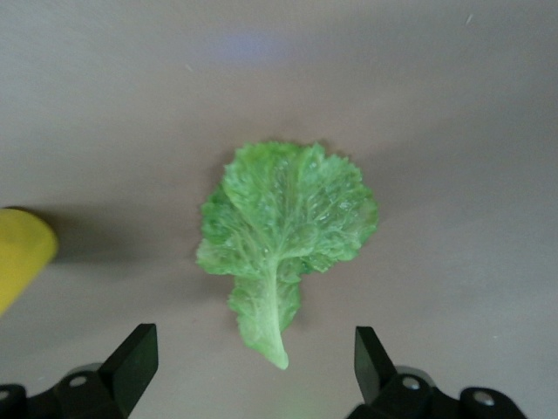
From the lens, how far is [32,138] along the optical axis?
19.8cm

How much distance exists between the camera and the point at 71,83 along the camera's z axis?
0.605 ft

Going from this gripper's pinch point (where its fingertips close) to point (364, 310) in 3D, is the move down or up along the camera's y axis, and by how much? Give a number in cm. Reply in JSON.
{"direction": "down", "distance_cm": 2.5}

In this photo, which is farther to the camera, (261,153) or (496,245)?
(496,245)

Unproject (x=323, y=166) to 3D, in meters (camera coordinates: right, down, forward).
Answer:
(0.026, -0.028, 0.209)

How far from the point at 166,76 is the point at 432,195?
0.19 m

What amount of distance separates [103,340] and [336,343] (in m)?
0.20

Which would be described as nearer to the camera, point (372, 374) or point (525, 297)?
point (372, 374)

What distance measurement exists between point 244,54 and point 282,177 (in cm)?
7.3

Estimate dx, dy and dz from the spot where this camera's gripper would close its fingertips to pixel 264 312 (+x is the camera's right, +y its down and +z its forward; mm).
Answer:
(-1, 13, 79)

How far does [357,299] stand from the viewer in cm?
28.0

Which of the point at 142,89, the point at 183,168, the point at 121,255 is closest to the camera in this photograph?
the point at 142,89

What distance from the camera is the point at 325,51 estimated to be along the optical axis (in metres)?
0.18

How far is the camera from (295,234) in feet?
0.73

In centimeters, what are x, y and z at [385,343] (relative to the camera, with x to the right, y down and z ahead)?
(9.7, 12.3, 31.1)

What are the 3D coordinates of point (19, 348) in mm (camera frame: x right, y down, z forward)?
(-221, 116, 282)

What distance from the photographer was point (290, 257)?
0.775 feet

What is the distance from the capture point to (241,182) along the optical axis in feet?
0.64

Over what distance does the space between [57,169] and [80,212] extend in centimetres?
3.1

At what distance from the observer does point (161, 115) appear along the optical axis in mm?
197

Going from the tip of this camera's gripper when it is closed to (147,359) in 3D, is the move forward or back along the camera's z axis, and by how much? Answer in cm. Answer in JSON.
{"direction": "back", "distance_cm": 2.4}

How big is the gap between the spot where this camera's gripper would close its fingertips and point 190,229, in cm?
10.1

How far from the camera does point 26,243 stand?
205mm

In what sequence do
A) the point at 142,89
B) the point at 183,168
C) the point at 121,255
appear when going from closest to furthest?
the point at 142,89, the point at 183,168, the point at 121,255

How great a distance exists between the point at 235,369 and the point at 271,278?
138mm

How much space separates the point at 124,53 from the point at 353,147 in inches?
5.58

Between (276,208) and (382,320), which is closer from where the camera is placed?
(276,208)
